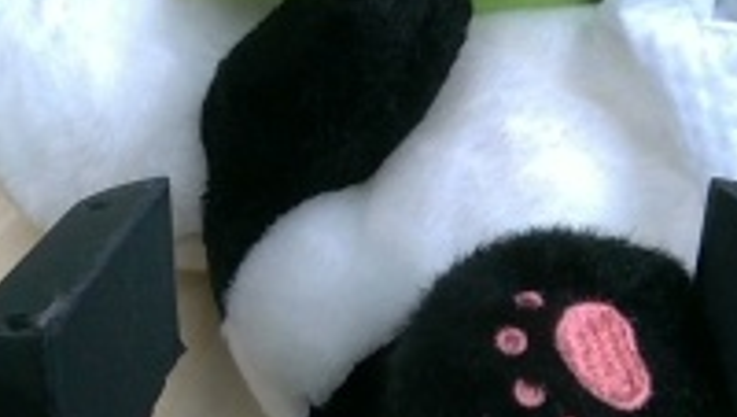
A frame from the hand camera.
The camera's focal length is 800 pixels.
> Say which is nearer to the lens: the point at (668, 370) or the point at (447, 308).
the point at (668, 370)
> Say which is nearer to the lens: the point at (219, 393) or the point at (116, 90).
the point at (116, 90)
> Say which is nearer to the lens: the point at (79, 12) or the point at (259, 79).
the point at (259, 79)
> distance camera the point at (665, 219)
[millimeters]
125mm
